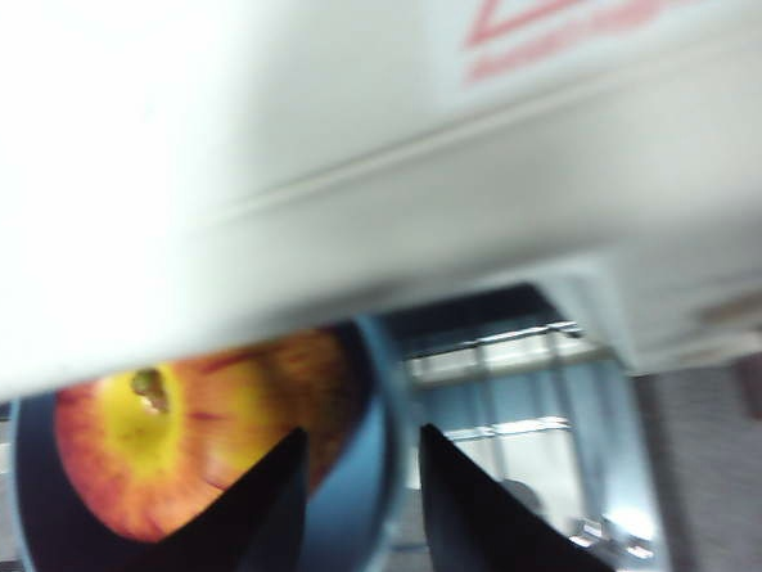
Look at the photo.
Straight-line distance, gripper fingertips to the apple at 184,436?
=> The apple at 184,436 is 0.04 m away.
